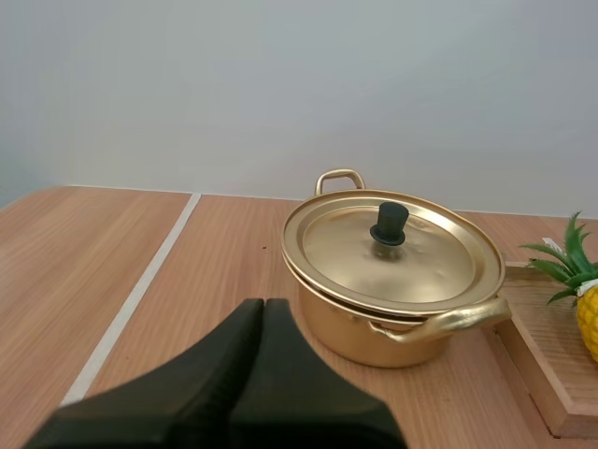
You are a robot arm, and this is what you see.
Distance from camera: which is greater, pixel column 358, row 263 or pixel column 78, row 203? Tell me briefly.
Pixel column 78, row 203 is deeper.
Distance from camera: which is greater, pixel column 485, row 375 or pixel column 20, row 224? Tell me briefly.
Pixel column 20, row 224 is deeper.
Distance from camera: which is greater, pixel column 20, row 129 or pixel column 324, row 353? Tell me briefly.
Pixel column 20, row 129 is deeper.
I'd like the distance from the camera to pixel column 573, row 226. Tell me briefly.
Pixel column 573, row 226 sits about 12.1 inches away.
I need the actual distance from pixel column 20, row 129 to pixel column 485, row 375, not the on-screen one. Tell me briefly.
Estimated: 22.8 inches.
